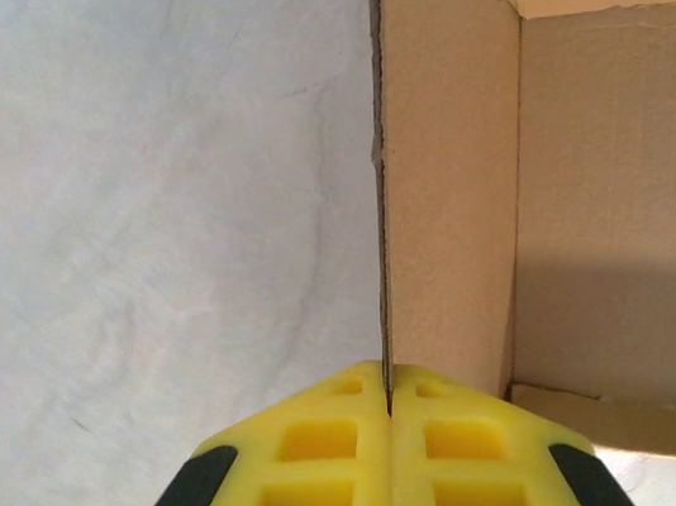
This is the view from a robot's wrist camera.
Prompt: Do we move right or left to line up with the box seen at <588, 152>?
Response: Right

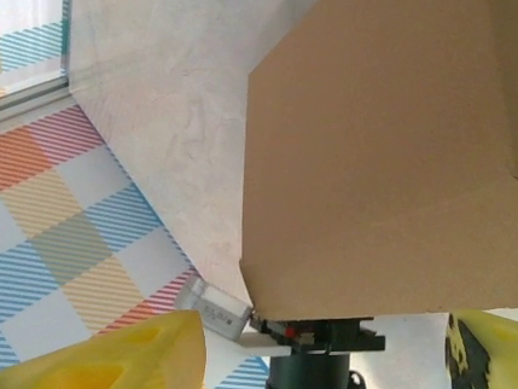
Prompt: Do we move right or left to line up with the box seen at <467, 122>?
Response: Right

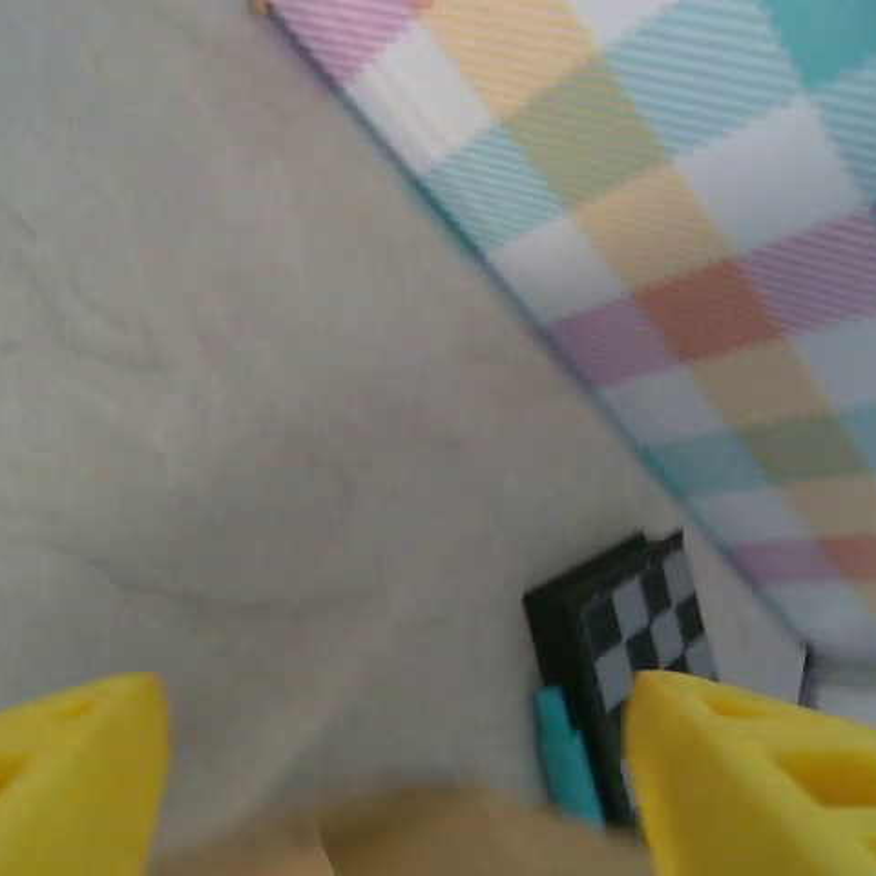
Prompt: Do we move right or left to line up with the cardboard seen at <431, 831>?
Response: Right

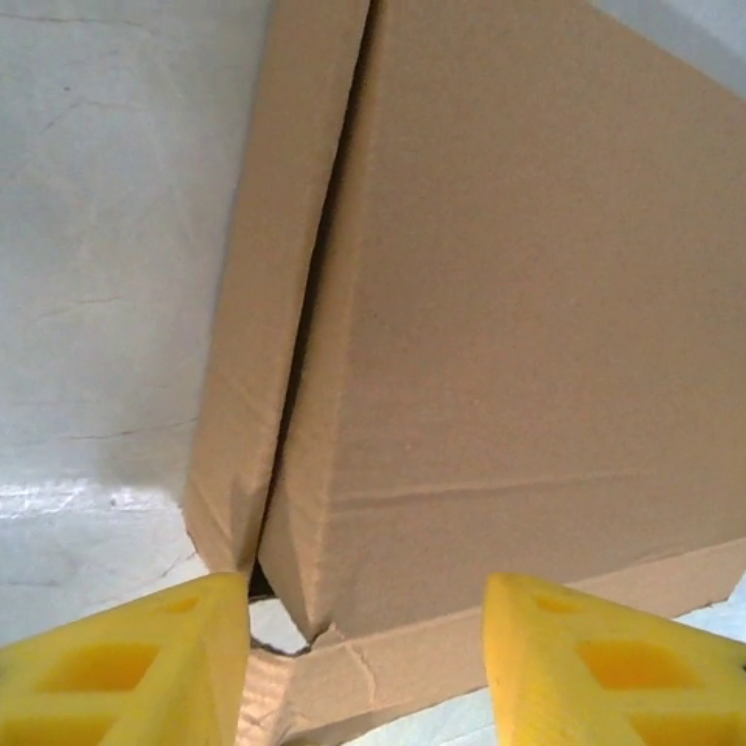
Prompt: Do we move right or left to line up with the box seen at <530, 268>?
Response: Right

